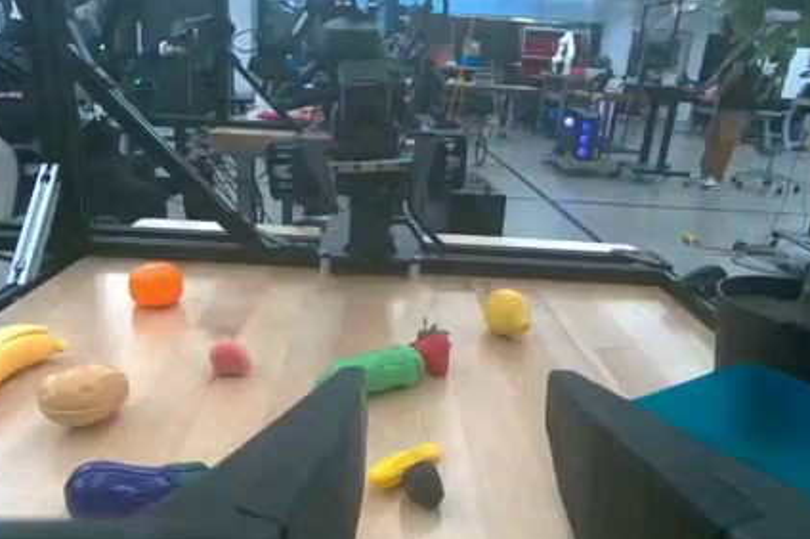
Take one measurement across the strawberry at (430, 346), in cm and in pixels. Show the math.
Actual span ≈ 4.1 cm
Endpoints: (430, 325), (430, 373)
Span in the image = 373 − 325 = 48 px
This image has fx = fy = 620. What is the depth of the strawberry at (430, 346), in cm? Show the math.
Distance = focal length × actual span / span in the image = 620 × 4.1 / 48 = 53.0 cm
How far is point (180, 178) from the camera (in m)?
0.74
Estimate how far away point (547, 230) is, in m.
4.21
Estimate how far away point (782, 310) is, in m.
0.48
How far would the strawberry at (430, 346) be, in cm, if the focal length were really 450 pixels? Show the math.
Distance = focal length × actual span / span in the image = 450 × 4.1 / 48 = 38.4 cm
